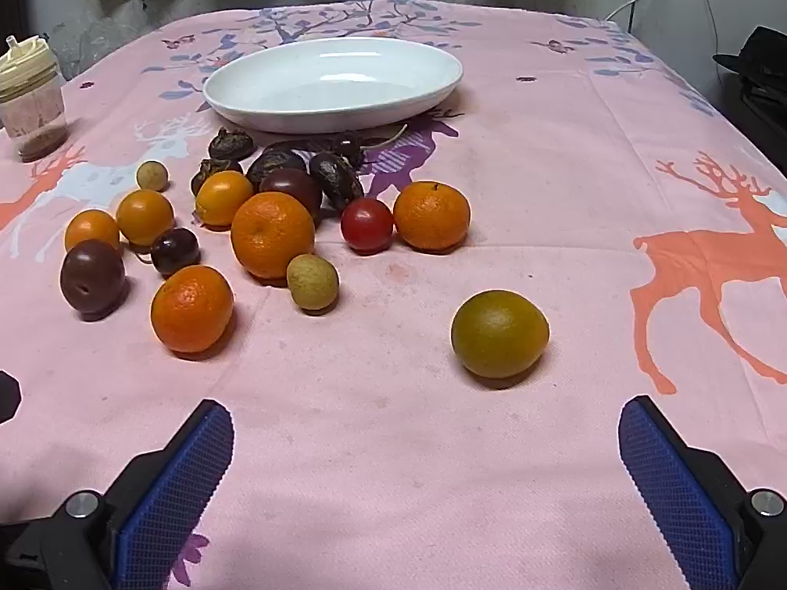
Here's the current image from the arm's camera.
As the image shows it, is the small red fruit at <367, 226> left or right of the greenish citrus?
left
Which is it in the photo: is the greenish citrus up or down from the small red fruit at <367, 226>?
down
Please say whether the greenish citrus is narrow enough for gripper fingers that open to 2.3 in. Write 1 for yes and 0 for no.
1
Is the small red fruit at <367, 226> skinnier than 3 in? Write 1 for yes and 0 for no.
1
